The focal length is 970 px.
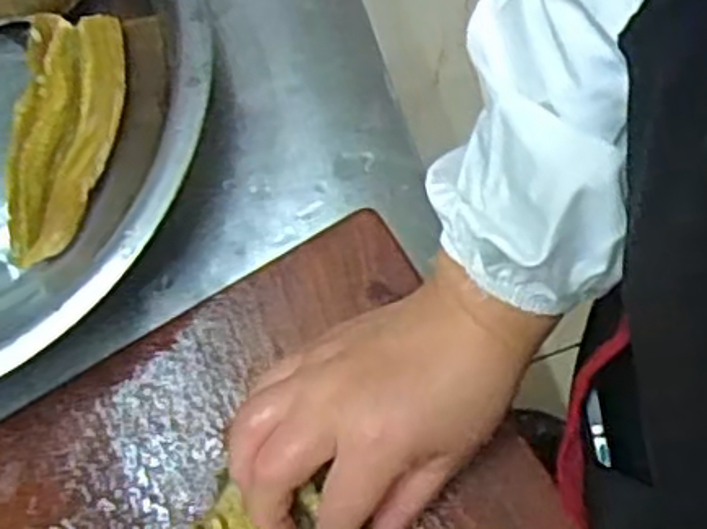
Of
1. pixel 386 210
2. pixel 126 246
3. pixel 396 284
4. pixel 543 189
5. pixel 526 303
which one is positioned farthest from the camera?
pixel 386 210

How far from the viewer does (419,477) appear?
1.343 ft

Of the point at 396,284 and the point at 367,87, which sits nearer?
the point at 396,284

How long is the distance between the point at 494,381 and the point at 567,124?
11.3 cm

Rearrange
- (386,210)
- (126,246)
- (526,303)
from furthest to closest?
(386,210)
(126,246)
(526,303)

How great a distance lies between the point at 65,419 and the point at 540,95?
26.6cm

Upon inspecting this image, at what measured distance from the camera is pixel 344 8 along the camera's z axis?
0.559 m

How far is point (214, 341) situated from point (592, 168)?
21.2 centimetres

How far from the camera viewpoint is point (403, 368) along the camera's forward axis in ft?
1.298

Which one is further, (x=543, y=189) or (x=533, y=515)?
(x=533, y=515)

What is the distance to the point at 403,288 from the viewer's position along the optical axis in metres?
0.468

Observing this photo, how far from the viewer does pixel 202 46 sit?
447 mm

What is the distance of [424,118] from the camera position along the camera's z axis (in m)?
1.377

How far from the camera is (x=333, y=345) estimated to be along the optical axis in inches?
16.62

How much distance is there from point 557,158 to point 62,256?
277 millimetres

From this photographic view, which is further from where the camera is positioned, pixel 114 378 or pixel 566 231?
pixel 114 378

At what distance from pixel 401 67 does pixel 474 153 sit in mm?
1005

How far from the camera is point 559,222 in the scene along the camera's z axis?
0.344 metres

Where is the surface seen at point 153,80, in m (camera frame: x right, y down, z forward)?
(-0.110, -0.102, 0.539)

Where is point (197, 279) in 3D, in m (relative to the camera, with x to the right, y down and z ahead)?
(-0.081, 0.008, 0.507)

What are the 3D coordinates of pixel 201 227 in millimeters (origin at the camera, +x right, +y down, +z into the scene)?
(-81, -20, 516)

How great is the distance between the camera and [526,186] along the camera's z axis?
1.164ft

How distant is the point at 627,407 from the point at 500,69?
0.161 meters
